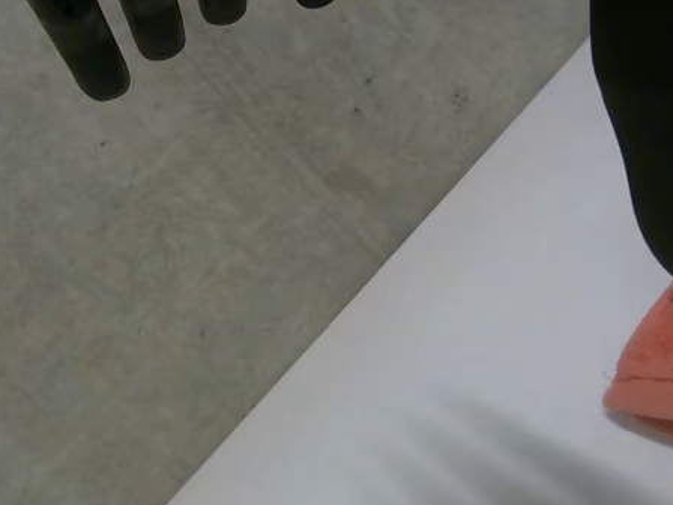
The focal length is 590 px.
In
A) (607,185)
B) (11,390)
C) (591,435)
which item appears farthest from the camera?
(11,390)

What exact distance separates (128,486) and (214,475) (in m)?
0.104

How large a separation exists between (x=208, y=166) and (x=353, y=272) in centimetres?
20.9

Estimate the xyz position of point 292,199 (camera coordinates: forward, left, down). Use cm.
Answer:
(67.8, 5.1, -6.2)

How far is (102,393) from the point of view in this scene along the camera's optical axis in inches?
24.55

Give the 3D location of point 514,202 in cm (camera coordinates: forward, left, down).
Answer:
(55.7, -16.8, -4.8)

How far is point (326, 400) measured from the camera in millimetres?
540

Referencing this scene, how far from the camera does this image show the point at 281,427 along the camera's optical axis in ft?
1.880

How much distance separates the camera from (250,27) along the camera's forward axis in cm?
65.3

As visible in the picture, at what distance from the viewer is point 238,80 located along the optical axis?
2.139 ft

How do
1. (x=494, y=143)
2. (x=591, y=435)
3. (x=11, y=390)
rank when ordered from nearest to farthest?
(x=591, y=435)
(x=11, y=390)
(x=494, y=143)

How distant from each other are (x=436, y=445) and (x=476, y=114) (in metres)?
0.491

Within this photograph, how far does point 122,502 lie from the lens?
2.083 feet

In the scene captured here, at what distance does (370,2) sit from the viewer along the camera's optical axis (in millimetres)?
696

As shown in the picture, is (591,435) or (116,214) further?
(116,214)

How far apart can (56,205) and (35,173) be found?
3.8 cm

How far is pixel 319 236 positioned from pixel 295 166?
0.284 ft

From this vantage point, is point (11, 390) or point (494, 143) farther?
point (494, 143)

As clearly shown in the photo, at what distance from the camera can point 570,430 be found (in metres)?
0.304

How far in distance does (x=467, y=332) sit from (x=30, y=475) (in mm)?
471

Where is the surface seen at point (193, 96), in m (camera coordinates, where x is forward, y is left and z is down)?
(0.638, 0.158, -0.171)

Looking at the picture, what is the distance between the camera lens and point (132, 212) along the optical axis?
624 millimetres
